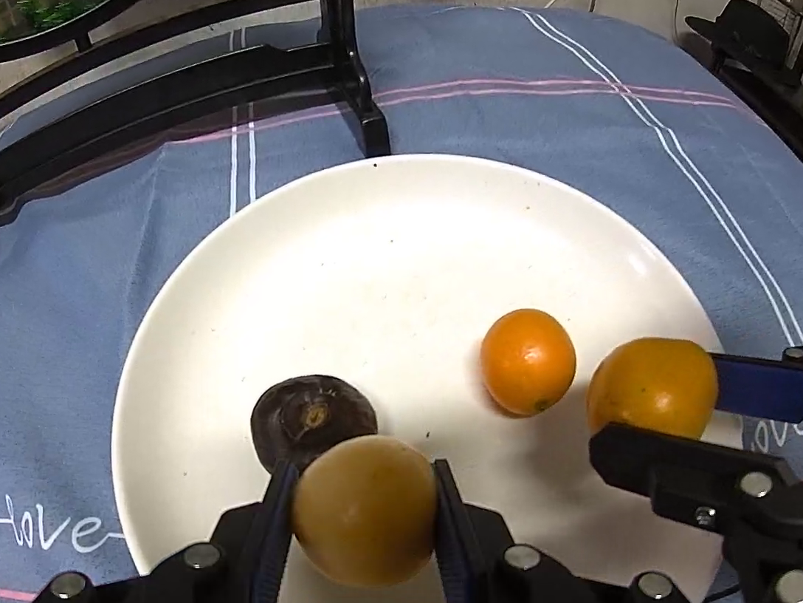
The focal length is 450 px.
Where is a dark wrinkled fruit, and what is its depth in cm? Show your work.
Pixel: (300, 417)
Opposite edges: (254, 445), (358, 391)
Size in pixels = √((358 - 254)² + (445 - 391)²) = 117 px
Real size ≈ 4.3 cm
Distance = focal length · real size / size in pixels = 450 · 4.3 / 117 = 16.5 cm
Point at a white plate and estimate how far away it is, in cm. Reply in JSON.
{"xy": [373, 274], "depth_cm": 21.2}
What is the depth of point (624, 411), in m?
0.099
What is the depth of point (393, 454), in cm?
10.4
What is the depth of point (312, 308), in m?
0.206
